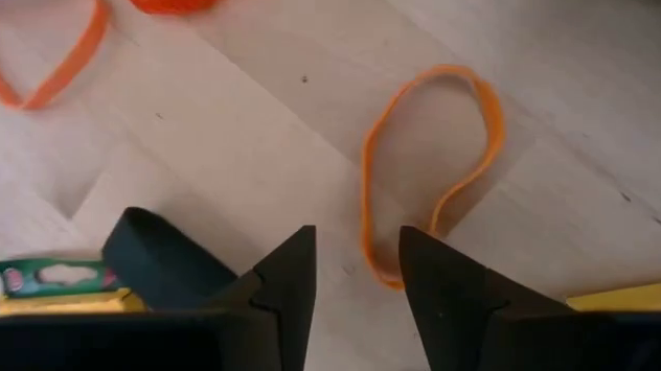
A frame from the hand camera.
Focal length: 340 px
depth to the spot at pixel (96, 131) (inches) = 5.2
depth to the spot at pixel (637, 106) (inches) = 3.9
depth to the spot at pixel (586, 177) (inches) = 4.0
